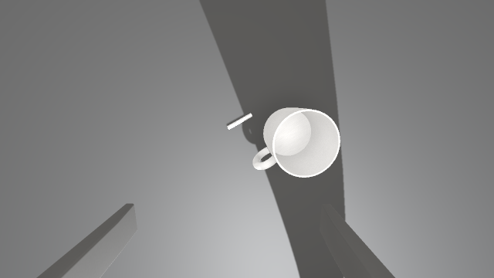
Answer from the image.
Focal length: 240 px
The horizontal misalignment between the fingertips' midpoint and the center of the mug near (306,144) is 98 mm.
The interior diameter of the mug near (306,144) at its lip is 80 mm.
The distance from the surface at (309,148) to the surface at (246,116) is 108 mm.
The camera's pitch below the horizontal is 78°.
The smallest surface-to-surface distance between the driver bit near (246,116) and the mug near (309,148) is 23 mm.
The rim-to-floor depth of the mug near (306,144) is 84 mm.
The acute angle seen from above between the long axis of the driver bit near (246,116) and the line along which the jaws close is 29°.
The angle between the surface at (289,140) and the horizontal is 0°.
